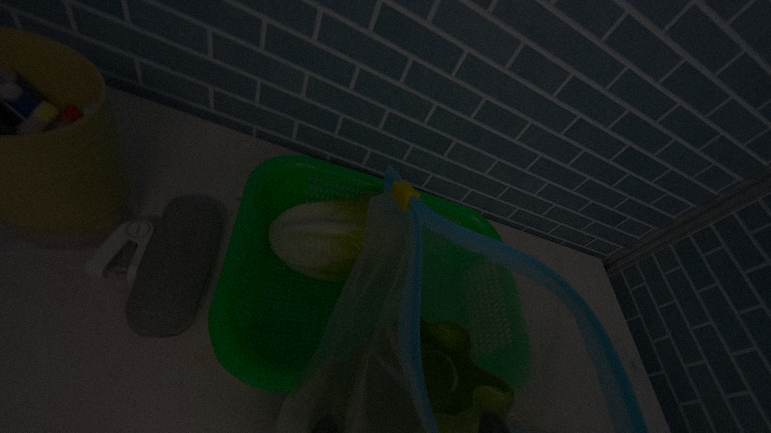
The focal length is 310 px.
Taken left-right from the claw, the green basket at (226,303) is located 16.4 cm to the left.
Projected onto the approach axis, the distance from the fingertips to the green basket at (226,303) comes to 16.7 cm.
